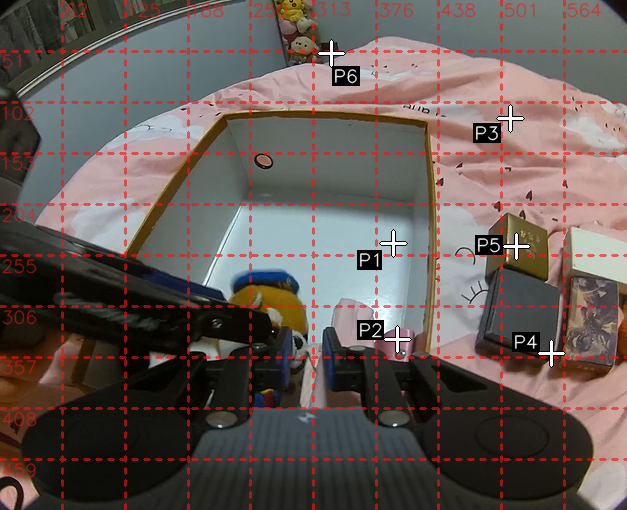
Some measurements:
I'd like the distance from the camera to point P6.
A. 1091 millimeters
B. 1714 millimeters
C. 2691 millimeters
B. 1714 millimeters

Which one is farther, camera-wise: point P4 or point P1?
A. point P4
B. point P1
B. point P1

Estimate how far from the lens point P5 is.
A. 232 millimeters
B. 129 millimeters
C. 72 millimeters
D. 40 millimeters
A. 232 millimeters

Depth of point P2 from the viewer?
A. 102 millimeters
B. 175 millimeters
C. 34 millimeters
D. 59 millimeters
B. 175 millimeters

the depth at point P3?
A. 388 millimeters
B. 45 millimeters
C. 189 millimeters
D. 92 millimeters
A. 388 millimeters

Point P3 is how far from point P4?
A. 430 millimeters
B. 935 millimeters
A. 430 millimeters

